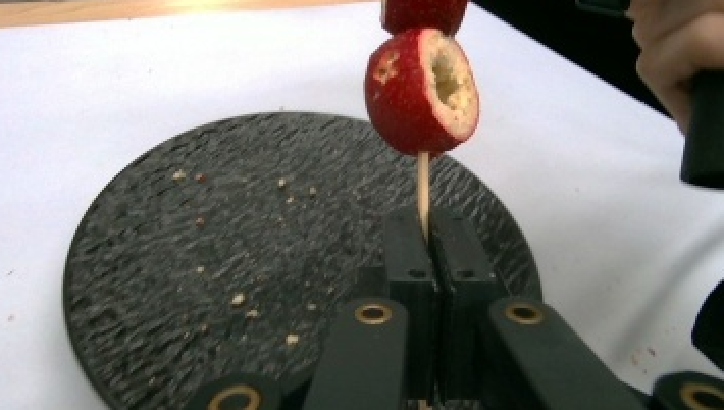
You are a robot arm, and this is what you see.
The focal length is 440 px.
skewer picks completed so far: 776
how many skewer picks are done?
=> 776 picks
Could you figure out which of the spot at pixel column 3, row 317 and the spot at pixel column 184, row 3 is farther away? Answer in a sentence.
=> Of the spot at pixel column 3, row 317 and the spot at pixel column 184, row 3, the one farther from the camera is the spot at pixel column 184, row 3.
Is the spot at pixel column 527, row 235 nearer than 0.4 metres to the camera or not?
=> Yes.
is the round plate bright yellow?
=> no, it's black
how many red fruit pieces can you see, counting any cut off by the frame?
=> There are two red fruit pieces in view.
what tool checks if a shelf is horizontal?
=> a spirit level
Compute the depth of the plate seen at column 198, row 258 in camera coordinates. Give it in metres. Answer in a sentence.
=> In this image, the depth of the plate seen at column 198, row 258 is roughly 0.20 metres.
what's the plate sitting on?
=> a white tabletop or covering
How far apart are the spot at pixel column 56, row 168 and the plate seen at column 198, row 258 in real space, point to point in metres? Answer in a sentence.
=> Taking depth into account, the spot at pixel column 56, row 168 and the plate seen at column 198, row 258 are 0.11 metres apart.
